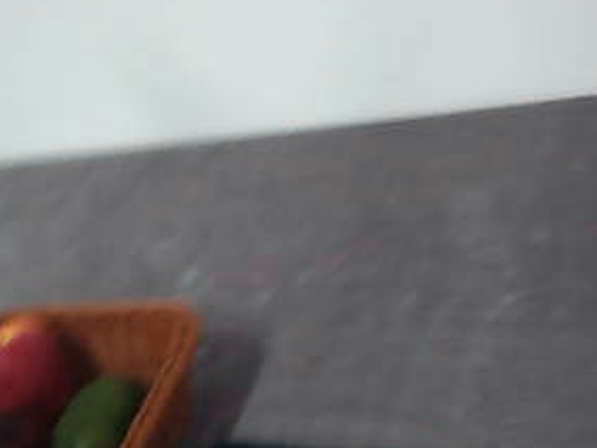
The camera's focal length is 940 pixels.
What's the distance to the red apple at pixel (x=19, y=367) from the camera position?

Approximately 0.61 m

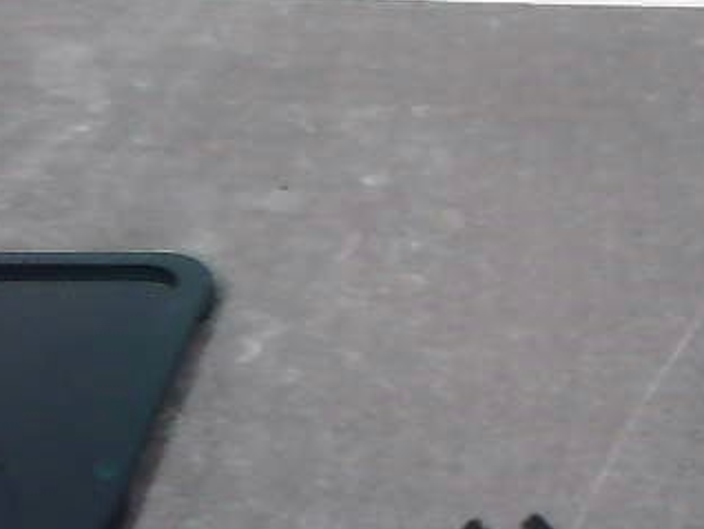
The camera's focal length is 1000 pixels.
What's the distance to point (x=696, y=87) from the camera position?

Approximately 0.56 m

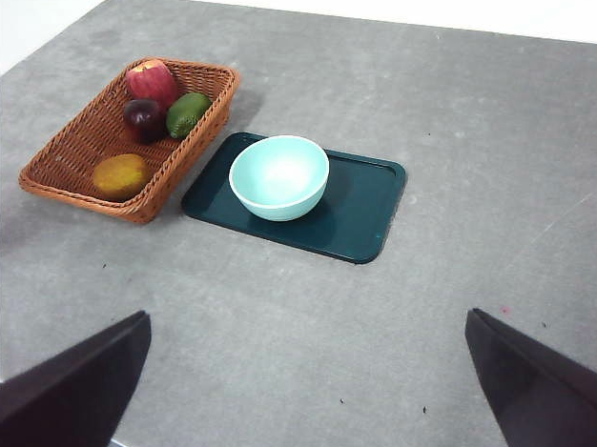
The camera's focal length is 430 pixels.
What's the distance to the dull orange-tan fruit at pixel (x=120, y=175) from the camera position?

Approximately 0.55 m

